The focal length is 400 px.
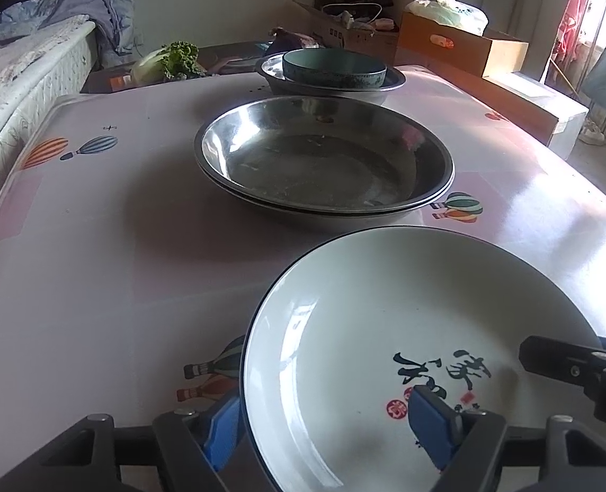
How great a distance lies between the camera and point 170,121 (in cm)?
40.2

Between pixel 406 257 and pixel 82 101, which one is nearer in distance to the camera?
pixel 406 257

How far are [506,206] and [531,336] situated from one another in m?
0.177

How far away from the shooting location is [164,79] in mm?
564

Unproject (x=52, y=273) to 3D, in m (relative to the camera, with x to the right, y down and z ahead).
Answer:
(-0.170, 0.013, 0.228)

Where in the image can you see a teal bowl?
[335, 66]

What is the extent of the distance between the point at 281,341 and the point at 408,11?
3.843ft

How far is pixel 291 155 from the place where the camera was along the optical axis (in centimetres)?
32.9

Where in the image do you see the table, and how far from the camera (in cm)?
[78, 256], 24.1 cm

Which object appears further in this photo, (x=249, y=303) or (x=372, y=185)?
(x=372, y=185)

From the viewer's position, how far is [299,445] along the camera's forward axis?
141mm

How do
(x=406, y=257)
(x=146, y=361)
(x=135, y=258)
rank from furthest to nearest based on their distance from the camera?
(x=135, y=258) > (x=406, y=257) > (x=146, y=361)

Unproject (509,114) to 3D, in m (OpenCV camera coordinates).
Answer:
(0.549, -0.378, 0.927)

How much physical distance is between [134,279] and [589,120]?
2703 mm

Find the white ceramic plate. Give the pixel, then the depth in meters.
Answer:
[379, 341], 0.192 meters

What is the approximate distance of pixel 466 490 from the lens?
5.6 cm

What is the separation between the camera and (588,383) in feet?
0.420

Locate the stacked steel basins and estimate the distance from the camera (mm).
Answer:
(323, 165), 327 mm

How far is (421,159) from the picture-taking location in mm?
314

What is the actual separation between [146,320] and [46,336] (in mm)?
66

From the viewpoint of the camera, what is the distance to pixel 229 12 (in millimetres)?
1629
